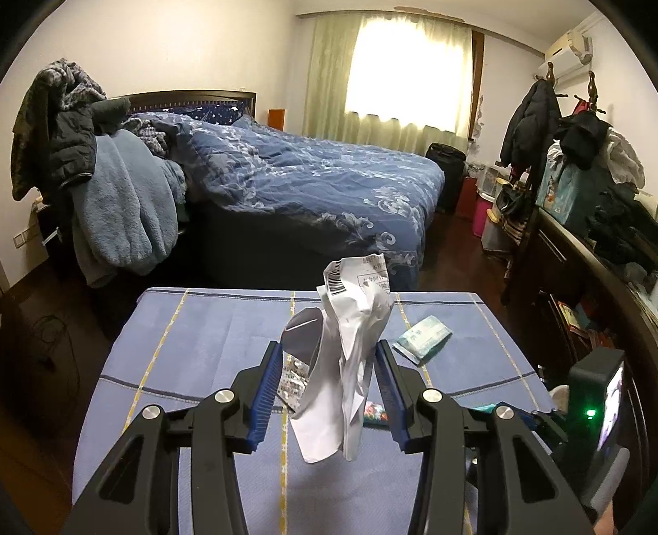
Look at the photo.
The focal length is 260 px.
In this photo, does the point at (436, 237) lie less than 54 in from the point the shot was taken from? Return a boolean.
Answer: False
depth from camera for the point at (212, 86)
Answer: 185.1 cm.
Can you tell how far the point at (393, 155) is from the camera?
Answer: 151.7 cm.
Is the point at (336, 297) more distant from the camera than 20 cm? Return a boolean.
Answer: False
